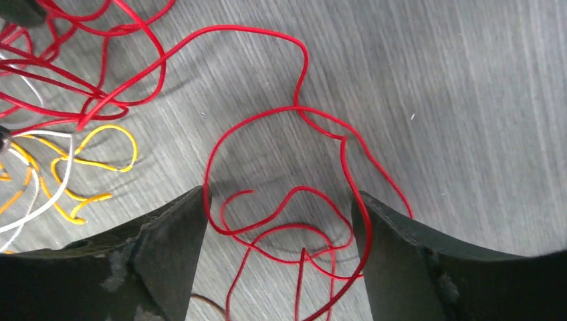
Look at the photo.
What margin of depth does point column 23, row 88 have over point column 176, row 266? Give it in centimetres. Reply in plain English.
Along the optical axis, point column 23, row 88 lies beyond point column 176, row 266 by 3 cm.

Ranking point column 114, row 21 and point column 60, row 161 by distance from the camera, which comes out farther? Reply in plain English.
Out of point column 114, row 21 and point column 60, row 161, the one further from the camera is point column 60, row 161.

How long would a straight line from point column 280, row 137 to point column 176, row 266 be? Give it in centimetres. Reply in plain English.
Point column 280, row 137 and point column 176, row 266 are 7 cm apart.

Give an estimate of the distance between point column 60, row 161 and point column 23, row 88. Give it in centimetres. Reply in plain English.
distance from point column 60, row 161 to point column 23, row 88 is roughly 4 cm

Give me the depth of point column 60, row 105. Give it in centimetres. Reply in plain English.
The camera depth at point column 60, row 105 is 14 cm.

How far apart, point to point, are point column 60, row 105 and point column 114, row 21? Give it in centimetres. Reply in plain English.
The direct distance between point column 60, row 105 and point column 114, row 21 works out to 5 cm.

